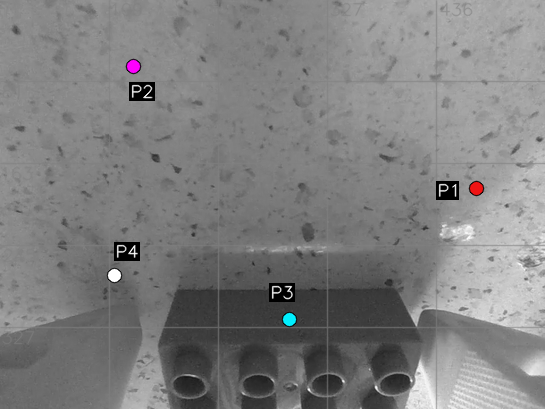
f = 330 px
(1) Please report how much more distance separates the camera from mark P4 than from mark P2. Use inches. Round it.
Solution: 1 inch
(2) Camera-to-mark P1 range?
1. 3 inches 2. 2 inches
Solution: 1.
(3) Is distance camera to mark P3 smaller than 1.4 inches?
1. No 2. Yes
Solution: 1.
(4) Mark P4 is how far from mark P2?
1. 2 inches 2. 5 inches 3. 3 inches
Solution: 1.
